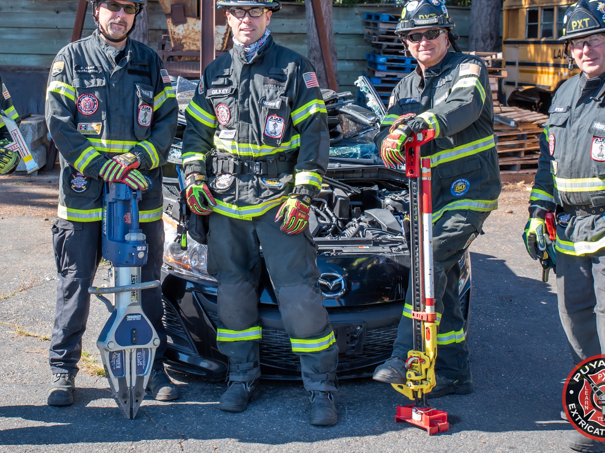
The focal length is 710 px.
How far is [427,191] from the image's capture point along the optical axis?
3.40m

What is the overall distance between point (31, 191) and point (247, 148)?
6084 mm

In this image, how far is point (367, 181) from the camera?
16.8ft

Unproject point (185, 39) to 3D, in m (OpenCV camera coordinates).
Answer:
(-1.12, -1.79, 6.73)

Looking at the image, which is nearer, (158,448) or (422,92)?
(158,448)

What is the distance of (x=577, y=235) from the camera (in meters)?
3.47

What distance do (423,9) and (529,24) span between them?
35.2ft

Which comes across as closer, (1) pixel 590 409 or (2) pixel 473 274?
(1) pixel 590 409

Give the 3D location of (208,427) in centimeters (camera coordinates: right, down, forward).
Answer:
(-46, 97, 346)

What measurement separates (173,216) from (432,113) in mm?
1686

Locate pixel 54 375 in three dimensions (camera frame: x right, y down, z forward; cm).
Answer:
(-131, 79, 373)

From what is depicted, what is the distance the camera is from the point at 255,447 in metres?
3.28

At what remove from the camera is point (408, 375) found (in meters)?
3.42

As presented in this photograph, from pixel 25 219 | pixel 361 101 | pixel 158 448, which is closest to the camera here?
pixel 158 448

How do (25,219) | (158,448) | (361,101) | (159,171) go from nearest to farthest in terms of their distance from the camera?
(158,448)
(159,171)
(361,101)
(25,219)

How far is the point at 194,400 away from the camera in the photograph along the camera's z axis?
3768mm

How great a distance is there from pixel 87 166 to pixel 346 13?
10365mm

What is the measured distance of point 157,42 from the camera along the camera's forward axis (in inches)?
482

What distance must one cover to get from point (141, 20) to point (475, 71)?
8.31m

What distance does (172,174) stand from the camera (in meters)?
5.04

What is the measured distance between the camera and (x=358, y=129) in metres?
5.52

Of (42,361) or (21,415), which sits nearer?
(21,415)

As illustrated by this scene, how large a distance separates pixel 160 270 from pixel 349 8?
10.2m
